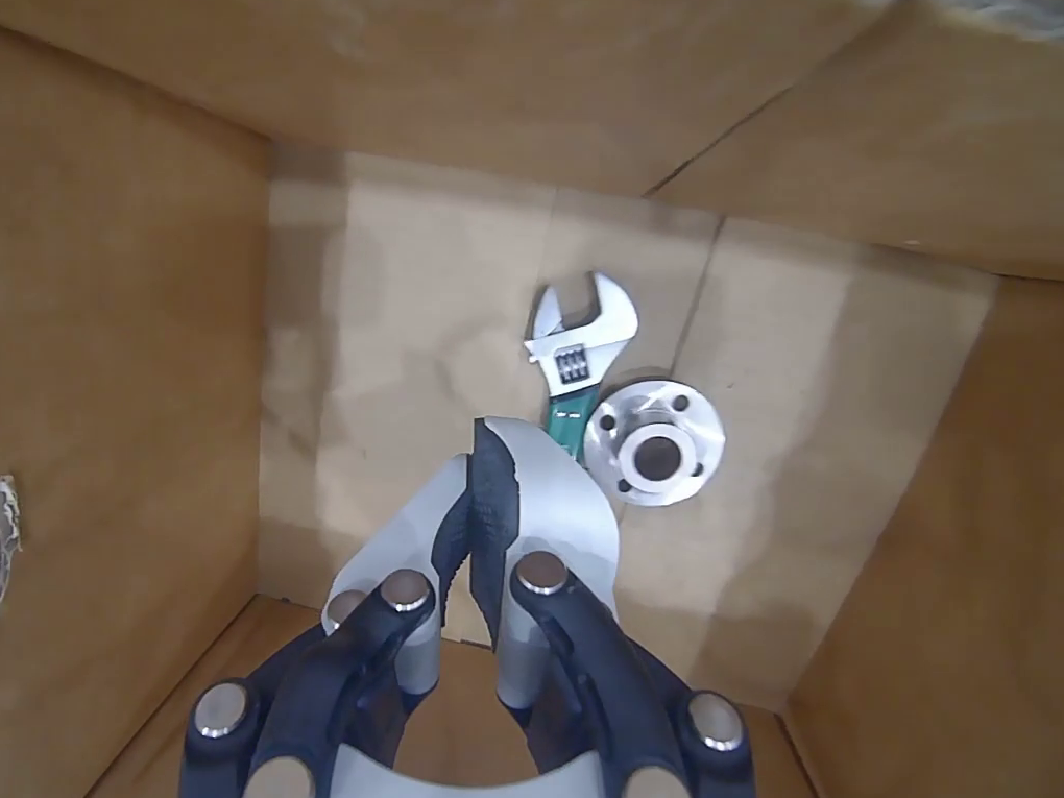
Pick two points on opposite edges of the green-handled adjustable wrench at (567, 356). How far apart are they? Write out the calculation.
Actual size ≈ 3.4 cm
Edge pixels: (528, 339), (605, 373)
Size in the image = sqrt((605 - 528)^2 + (373 - 339)^2) = 84 px
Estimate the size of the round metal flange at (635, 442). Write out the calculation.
Actual size ≈ 5.7 cm
Edge pixels: (583, 442), (724, 442)
Size in the image = 724 - 583 = 141 px
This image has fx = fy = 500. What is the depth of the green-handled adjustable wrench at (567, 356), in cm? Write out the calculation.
Depth = focal length * actual size / size in the image = 500 * 3.4 / 84 = 20.2 cm
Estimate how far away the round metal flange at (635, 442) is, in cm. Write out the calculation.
Depth = focal length * actual size / size in the image = 500 * 5.7 / 141 = 20.2 cm
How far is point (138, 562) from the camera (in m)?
0.18
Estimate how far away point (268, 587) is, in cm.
27.2
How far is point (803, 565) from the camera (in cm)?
23.0
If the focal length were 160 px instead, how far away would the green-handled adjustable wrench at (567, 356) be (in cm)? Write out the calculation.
Depth = focal length * actual size / size in the image = 160 * 3.4 / 84 = 6.5 cm
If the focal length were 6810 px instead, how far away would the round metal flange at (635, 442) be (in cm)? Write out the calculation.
Depth = focal length * actual size / size in the image = 6810 * 5.7 / 141 = 275.3 cm
